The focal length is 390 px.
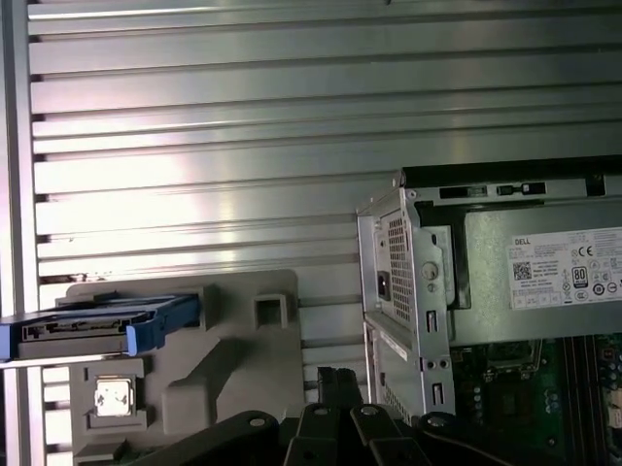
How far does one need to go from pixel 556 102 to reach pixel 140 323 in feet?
1.42

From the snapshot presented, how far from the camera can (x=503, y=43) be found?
39.1 centimetres

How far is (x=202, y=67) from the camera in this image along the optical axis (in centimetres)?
38.1

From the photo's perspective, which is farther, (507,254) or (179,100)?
(179,100)

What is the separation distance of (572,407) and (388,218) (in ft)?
0.84

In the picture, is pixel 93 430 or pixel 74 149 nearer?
pixel 93 430

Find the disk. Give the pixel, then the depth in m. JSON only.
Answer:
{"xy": [92, 329], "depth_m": 0.214}

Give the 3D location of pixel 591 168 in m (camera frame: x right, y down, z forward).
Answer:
(0.158, -0.039, 0.214)

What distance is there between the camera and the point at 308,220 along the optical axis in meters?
0.38

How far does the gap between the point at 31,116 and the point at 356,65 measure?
12.79 inches

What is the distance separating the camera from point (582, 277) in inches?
8.70

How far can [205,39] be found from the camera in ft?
1.25

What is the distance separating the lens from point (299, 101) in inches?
15.05

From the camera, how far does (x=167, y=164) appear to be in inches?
14.78

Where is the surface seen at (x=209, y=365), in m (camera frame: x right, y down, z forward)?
(-0.073, 0.091, 0.274)

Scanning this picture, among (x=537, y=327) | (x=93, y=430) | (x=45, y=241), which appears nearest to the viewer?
(x=537, y=327)

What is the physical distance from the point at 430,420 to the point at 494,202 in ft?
0.47

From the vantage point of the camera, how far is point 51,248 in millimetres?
369
